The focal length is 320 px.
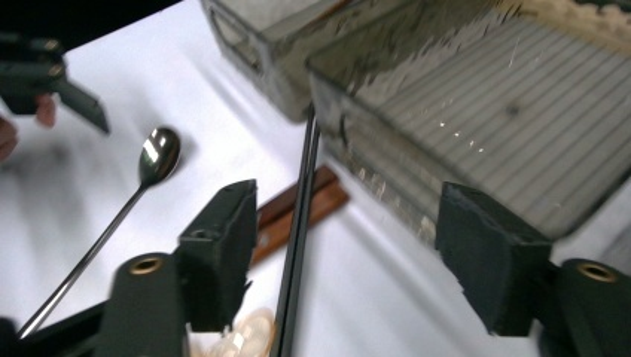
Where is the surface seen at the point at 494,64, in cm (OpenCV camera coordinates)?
(15.4, -9.8, 27.5)

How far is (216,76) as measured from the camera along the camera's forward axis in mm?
323

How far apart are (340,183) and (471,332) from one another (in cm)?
11.3

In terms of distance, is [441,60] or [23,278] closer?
[23,278]

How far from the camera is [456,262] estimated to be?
8.8cm

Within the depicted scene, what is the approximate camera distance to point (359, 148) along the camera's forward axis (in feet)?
0.63

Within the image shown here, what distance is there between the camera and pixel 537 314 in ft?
0.22

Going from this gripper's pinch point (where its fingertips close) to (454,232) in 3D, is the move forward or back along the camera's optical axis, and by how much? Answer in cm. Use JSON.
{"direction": "back", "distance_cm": 2.4}

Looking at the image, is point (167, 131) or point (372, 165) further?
point (167, 131)

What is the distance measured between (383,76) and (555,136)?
12.8 cm

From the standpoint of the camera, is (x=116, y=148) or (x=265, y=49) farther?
(x=116, y=148)

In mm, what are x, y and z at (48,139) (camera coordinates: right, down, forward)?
(-253, -38, 305)

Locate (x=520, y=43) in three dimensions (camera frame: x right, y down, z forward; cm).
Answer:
(18.3, -12.0, 28.6)

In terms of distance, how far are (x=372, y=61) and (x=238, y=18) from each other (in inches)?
3.99

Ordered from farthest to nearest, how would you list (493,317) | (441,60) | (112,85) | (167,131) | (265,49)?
1. (112,85)
2. (441,60)
3. (167,131)
4. (265,49)
5. (493,317)

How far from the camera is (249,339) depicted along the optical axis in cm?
17.7

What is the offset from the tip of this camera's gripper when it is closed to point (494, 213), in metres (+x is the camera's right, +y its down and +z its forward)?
(0.034, 0.002, -0.036)

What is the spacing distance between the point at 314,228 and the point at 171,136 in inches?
5.38

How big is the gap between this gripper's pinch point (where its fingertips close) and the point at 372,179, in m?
0.09

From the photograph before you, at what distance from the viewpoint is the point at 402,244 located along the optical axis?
195 mm

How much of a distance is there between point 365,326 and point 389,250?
4.6cm

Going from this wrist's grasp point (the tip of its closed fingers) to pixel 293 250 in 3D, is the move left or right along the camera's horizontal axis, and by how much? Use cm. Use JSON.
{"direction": "left", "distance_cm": 2.1}

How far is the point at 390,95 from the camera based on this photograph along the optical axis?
0.884ft

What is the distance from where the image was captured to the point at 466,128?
24.0 centimetres

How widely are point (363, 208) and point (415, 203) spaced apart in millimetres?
47

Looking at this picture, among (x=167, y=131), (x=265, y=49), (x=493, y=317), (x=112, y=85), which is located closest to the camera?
(x=493, y=317)

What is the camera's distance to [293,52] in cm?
21.5
